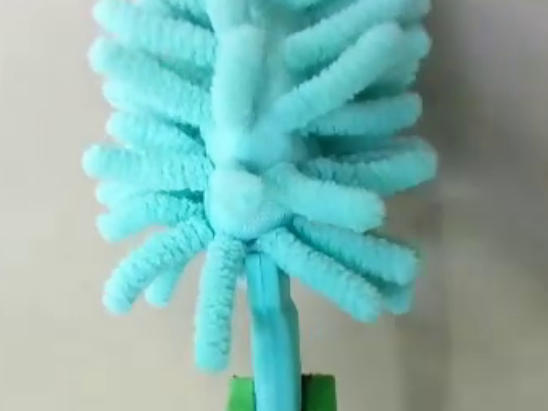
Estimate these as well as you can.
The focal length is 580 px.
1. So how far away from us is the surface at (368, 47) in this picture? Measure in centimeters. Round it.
10 centimeters
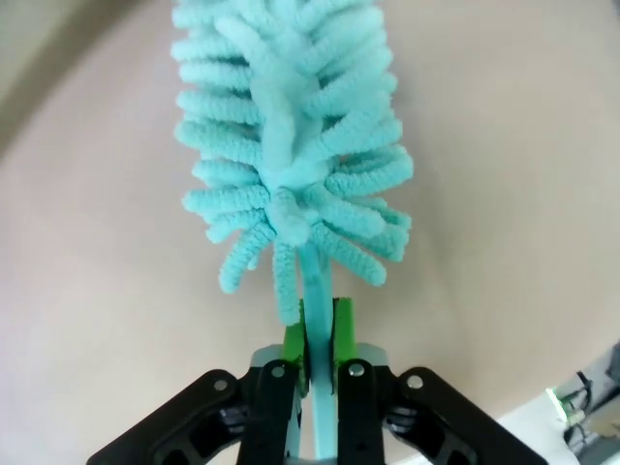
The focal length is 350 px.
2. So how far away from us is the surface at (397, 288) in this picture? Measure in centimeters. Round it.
21 centimeters
